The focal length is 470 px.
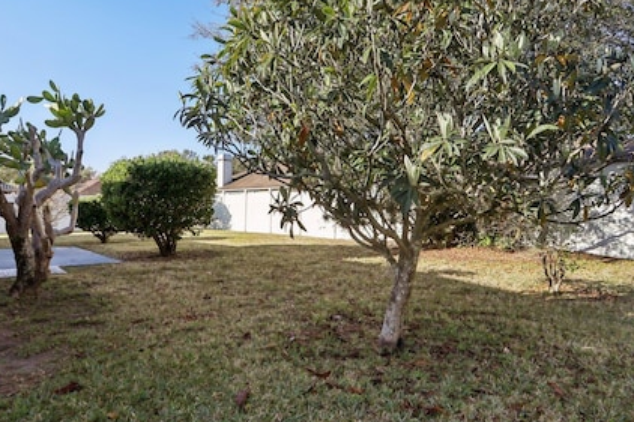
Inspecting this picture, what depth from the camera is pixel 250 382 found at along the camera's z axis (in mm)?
4102

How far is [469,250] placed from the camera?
46.9ft

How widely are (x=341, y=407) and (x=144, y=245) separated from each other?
13.1 m

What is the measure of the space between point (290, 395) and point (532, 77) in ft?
10.3

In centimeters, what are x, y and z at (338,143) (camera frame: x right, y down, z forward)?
(20, -64, 441)

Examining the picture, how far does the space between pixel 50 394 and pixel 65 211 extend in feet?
63.4

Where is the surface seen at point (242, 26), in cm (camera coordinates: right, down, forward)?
(-66, -163, 405)

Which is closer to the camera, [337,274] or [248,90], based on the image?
[248,90]

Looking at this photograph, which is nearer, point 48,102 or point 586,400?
point 586,400

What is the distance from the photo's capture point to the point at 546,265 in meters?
8.34

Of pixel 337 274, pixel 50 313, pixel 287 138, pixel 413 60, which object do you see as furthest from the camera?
pixel 337 274

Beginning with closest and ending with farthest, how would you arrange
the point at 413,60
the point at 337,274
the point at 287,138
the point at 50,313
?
the point at 413,60, the point at 287,138, the point at 50,313, the point at 337,274

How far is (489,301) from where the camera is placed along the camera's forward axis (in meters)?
7.66

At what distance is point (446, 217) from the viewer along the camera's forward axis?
18.5 ft

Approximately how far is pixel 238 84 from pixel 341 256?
916cm

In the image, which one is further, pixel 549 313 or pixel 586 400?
pixel 549 313

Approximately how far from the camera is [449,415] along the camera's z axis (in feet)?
11.9

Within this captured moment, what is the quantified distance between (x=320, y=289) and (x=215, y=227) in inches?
763

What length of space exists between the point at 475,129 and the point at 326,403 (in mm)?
2721

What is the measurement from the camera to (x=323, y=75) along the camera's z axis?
4.16m

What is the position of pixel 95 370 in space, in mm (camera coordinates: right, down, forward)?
(-2034, 1451, 4308)

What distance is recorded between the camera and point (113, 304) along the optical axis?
7.02 m

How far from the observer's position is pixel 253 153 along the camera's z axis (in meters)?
5.07
